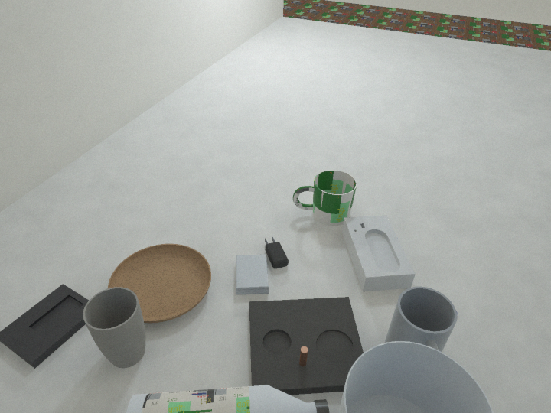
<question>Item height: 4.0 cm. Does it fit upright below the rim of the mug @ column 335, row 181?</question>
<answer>Yep.</answer>
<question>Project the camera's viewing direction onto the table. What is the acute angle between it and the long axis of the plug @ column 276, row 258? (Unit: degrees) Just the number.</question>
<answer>20</answer>
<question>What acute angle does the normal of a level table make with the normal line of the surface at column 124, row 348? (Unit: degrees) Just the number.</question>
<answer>86</answer>
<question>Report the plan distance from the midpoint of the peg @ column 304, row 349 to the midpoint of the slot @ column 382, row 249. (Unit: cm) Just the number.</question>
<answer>22.6</answer>
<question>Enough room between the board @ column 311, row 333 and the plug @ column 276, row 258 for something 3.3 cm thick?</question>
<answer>Yep.</answer>
